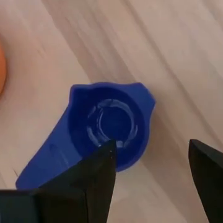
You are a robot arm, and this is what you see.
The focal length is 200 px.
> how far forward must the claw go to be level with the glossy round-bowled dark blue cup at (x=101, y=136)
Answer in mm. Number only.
29
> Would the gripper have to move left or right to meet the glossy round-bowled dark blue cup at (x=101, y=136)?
left
